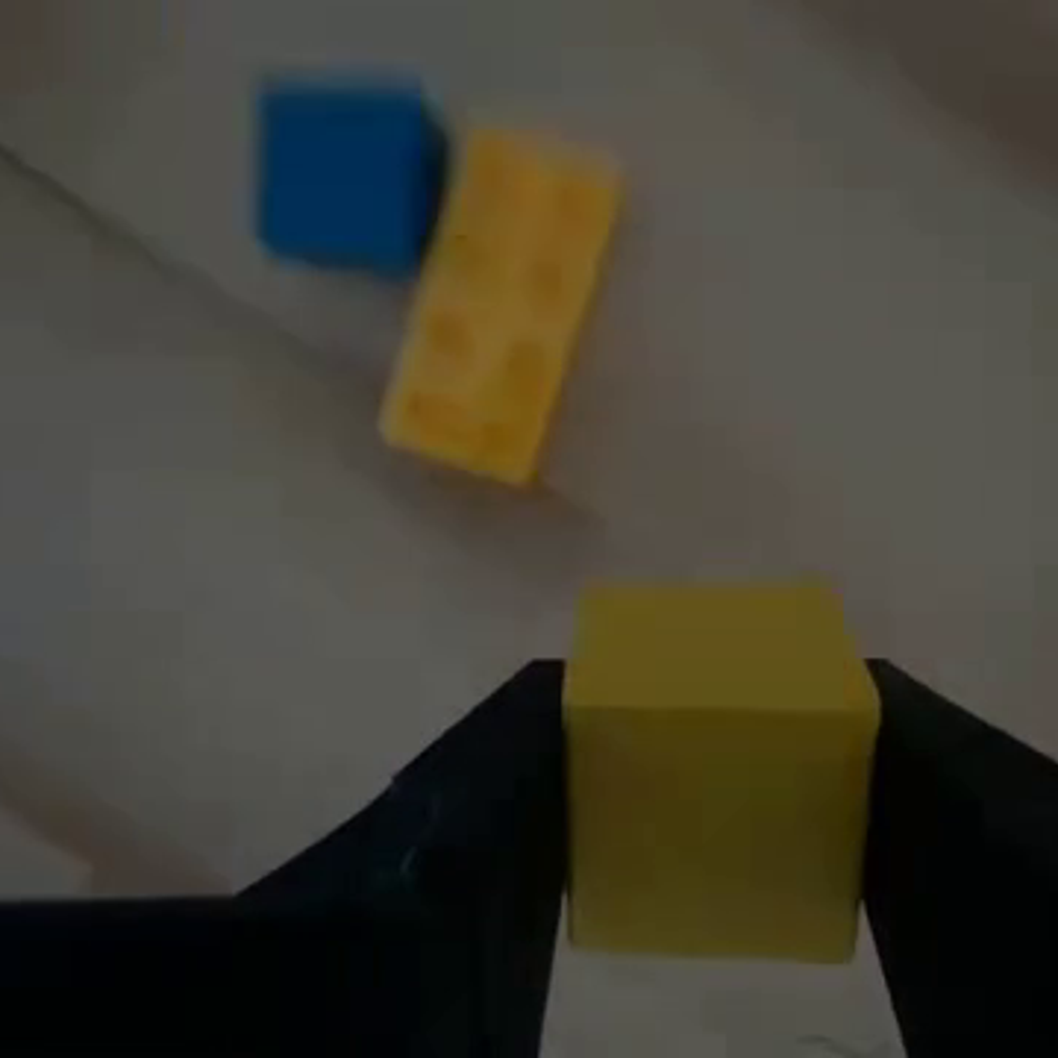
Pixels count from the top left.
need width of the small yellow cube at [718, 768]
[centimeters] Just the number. 2.8
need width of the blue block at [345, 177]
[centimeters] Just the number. 3.5
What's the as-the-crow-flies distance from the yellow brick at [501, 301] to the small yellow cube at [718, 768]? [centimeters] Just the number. 12.3
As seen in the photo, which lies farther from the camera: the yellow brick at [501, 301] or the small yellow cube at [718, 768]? yellow brick
